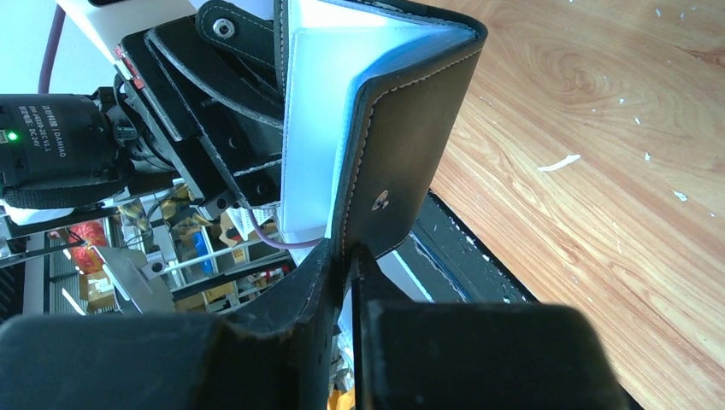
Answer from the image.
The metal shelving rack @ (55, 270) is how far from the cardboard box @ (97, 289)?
47.6 centimeters
